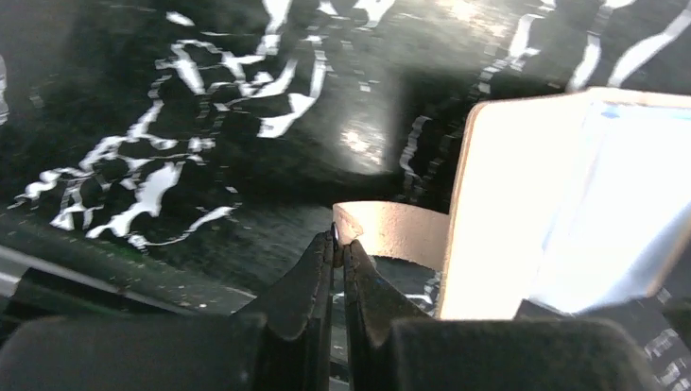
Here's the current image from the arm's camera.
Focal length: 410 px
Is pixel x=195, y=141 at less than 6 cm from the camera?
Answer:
No
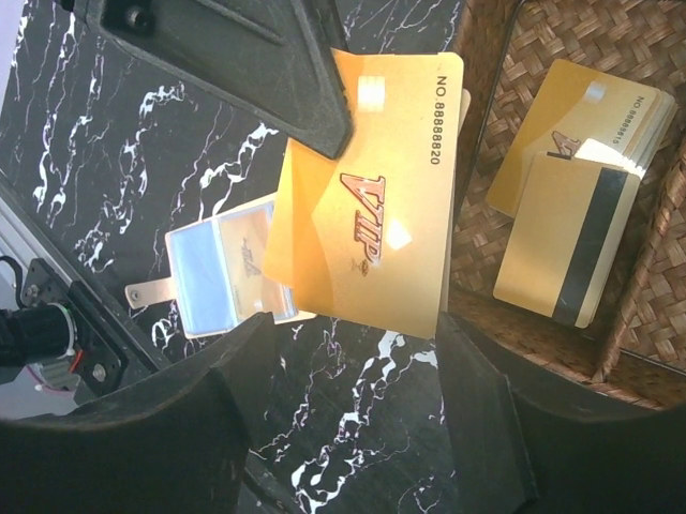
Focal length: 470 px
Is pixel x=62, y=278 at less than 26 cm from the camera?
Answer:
No
